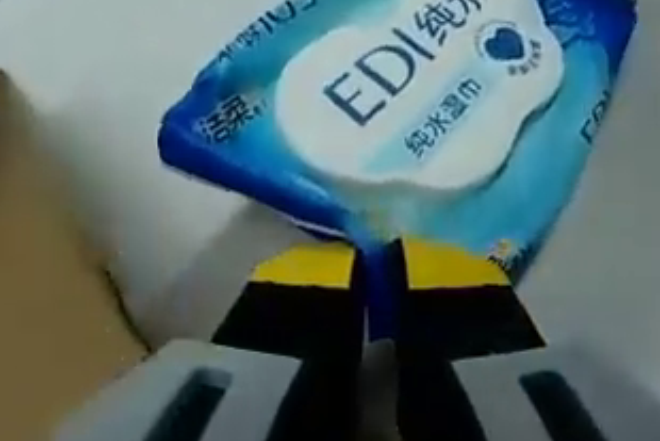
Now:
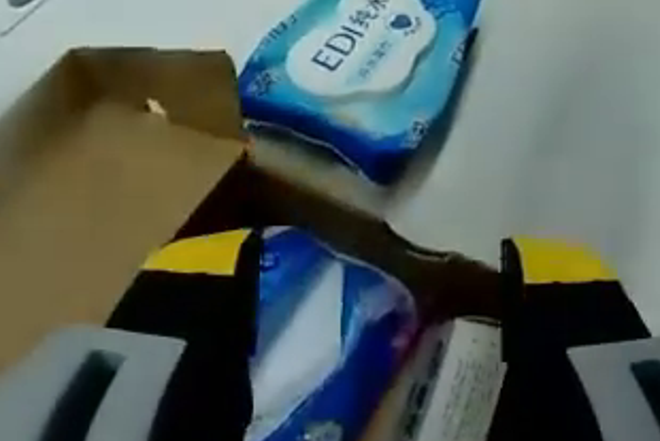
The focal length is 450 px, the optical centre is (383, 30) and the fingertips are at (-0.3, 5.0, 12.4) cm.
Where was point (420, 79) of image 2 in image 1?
[519, 169]
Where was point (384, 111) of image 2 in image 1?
[444, 226]
